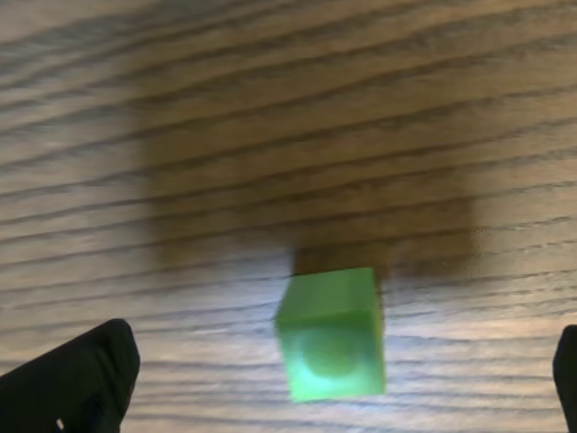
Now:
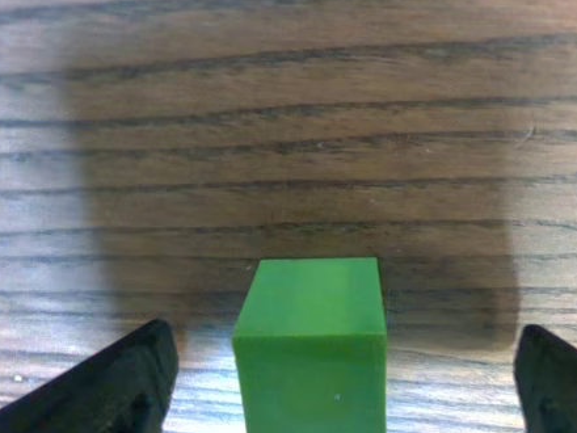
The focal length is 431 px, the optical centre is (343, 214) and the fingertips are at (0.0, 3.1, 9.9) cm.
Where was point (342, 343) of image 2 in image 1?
[345, 318]
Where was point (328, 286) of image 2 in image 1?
[335, 285]
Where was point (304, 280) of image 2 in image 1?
[320, 283]
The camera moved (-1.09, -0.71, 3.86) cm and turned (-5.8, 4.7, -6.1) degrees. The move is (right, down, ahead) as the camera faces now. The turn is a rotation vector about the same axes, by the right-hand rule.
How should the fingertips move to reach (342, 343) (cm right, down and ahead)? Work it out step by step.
Same point in image 1: (345, 318)
Lens distortion: small
Without the rotation = (345, 318) rotated by (5.8, -4.7, 6.1) degrees = (301, 271)
Shift in y = 271 − 343 = -72 px
Pixels from centre = 271 − 214 = 57 px
Depth = (focal length × move down − pixels from centre × move ahead) / shift = (431 × (-0.71) − 57 × 3.86) / (-72) = (-306.01 − 220.02) / (-72) = -526.03 / (-72) = 7.3 cm
Right of the camera = (x − centre x) × depth / focal length = (342 − 343) × 7.3 / 431 = 0.0 cm
Down from the camera = (y − centre y) × depth / focal length = (343 − 214) × 7.3 / 431 = 2.2 cm
Offset = (right, down, depth) − fingertips = (0.0, 2.2, 7.3) − (0.0, 3.1, 9.9) = (0.0, -0.9, -2.6) cm
Would closing now pinch that exact spot? no
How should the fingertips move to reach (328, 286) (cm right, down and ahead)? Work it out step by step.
Same point in image 1: (335, 285)
Lens distortion: small
Without the rotation = (335, 285) rotated by (5.8, -4.7, 6.1) degrees = (295, 238)
Shift in y = 238 − 286 = -48 px
Pixels from centre = 238 − 214 = 24 px
Depth = (focal length × move down − pixels from centre × move ahead) / shift = (431 × (-0.71) − 24 × 3.86) / (-48) = (-306.01 − 92.64) / (-48) = -398.65 / (-48) = 8.3 cm
Right of the camera = (x − centre x) × depth / focal length = (328 − 343) × 8.3 / 431 = -0.3 cm
Down from the camera = (y − centre y) × depth / focal length = (286 − 214) × 8.3 / 431 = 1.4 cm
Offset = (right, down, depth) − fingertips = (-0.3, 1.4, 8.3) − (0.0, 3.1, 9.9) = (-0.3, -1.7, -1.6) cm
Would closing now pinch that exact spot? no
